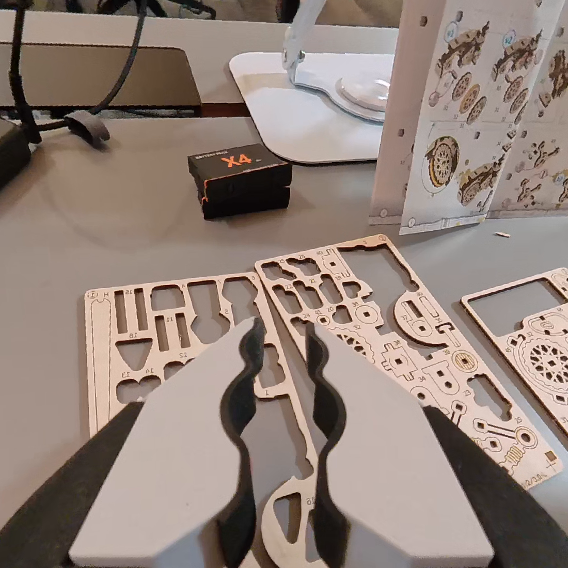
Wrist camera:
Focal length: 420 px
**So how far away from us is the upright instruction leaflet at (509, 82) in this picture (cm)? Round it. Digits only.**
26

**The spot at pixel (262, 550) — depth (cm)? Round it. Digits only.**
14

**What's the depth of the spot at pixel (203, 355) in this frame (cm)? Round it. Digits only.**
11

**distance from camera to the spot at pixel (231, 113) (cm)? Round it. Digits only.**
37

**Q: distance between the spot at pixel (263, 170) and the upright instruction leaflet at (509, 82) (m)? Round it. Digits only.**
0.15

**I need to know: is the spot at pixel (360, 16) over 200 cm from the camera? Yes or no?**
Yes

